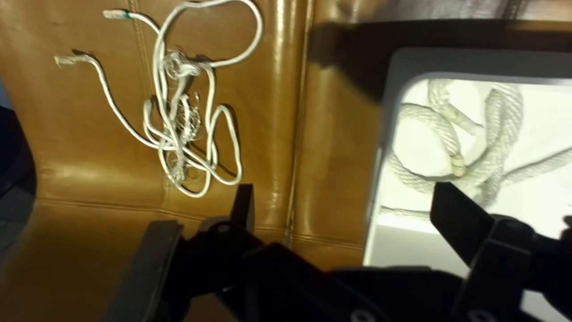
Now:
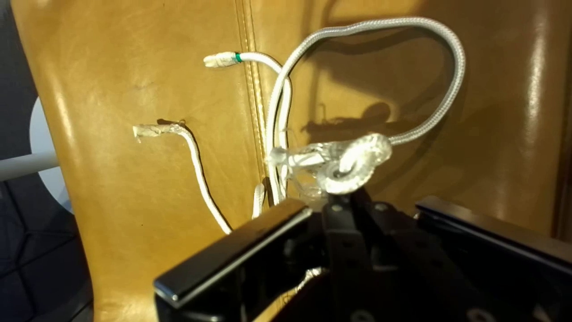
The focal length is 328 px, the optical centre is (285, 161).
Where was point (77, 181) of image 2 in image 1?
[14, 86]
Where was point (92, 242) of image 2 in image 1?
[30, 129]
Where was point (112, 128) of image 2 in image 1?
[38, 51]
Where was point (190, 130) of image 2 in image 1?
[97, 59]
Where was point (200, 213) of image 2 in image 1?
[109, 114]
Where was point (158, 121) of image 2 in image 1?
[73, 51]
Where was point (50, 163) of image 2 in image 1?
out of view
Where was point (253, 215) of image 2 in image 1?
[143, 118]
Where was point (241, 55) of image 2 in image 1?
[129, 14]
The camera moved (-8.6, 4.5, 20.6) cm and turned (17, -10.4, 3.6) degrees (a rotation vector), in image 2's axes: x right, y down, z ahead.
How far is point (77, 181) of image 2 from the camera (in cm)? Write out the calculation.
Match in image 1: (14, 86)
Lens distortion: small
Corrected for the turn = (14, 86) rotated by (-17, 10.4, -3.6) degrees = (104, 201)
Parallax in x = 104 - 77 = 27 px
Pixels from centre = 104 - 285 = -181 px
Depth = (focal length * move right - pixels from centre * move ahead) / parallax = (328 * (-8.6) - (-181) * 20.6) / 27 = (-2820.8 - (-3728.6)) / 27 = 907.8 / 27 = 33.6 cm
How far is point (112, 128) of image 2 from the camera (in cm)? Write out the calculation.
Match in image 1: (38, 51)
Lens distortion: small
Corrected for the turn = (38, 51) rotated by (-17, 10.4, -3.6) degrees = (126, 170)
Parallax in y = 170 - 128 = 42 px
Pixels from centre = 170 - 161 = 9 px
Depth = (focal length * move down - pixels from centre * move ahead) / parallax = (328 * 4.5 - 9 * 20.6) / 42 = (1476 - 185.4) / 42 = 1290.6 / 42 = 30.7 cm
